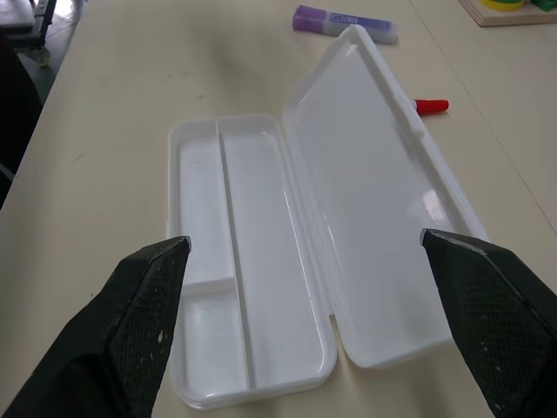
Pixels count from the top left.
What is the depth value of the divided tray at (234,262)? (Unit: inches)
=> The depth is 8.7 inches.
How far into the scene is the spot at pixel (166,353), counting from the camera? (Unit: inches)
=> It's about 3.1 inches away.
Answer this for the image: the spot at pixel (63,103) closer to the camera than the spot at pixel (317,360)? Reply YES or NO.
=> NO.
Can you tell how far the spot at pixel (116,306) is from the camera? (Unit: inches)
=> Roughly 2.5 inches from the viewpoint.
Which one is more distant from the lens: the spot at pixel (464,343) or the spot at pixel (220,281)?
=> The spot at pixel (220,281) is further away.
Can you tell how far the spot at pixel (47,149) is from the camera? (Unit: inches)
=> Close to 11.4 inches.
